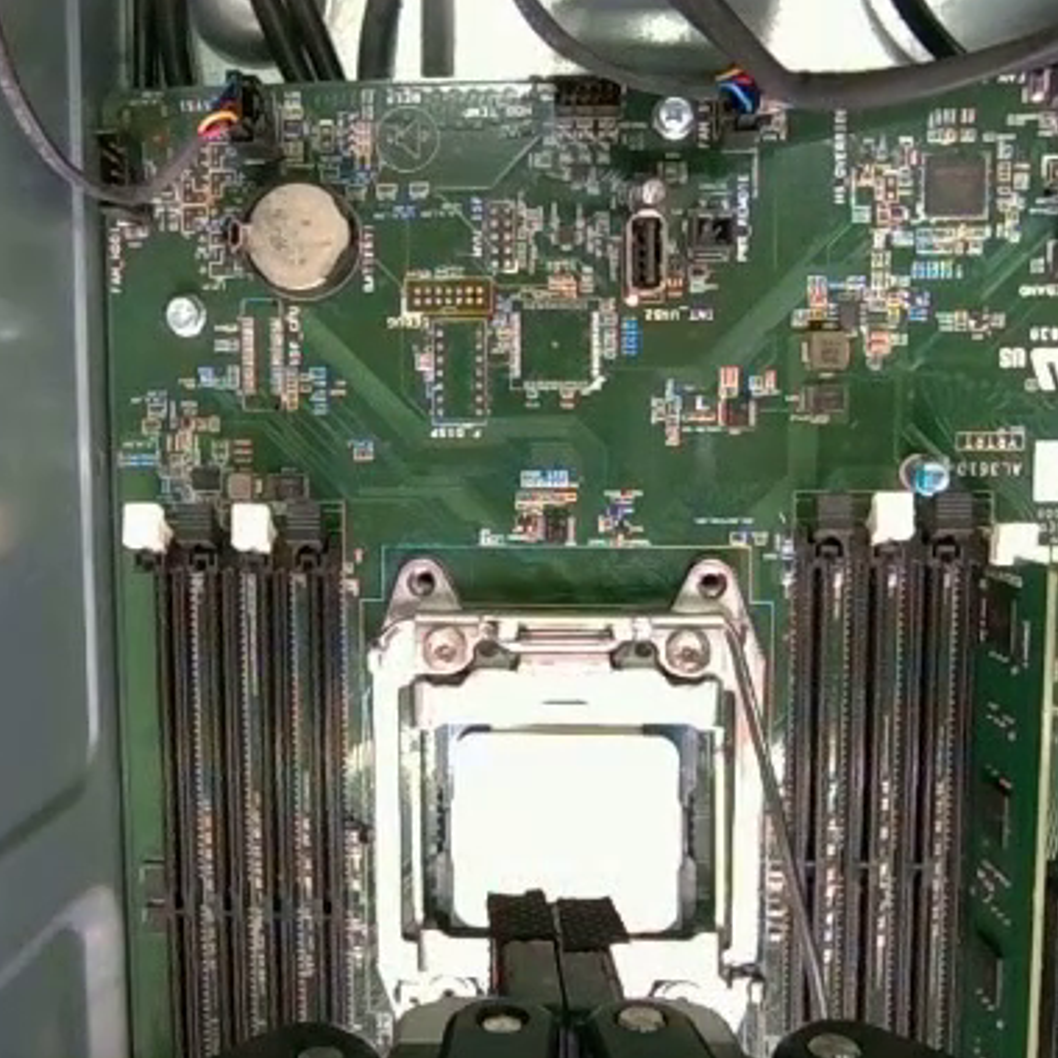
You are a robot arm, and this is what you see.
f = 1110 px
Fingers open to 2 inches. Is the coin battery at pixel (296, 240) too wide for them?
no
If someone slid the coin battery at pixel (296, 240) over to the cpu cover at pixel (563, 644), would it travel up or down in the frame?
down
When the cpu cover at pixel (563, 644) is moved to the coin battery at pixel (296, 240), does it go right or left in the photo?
left
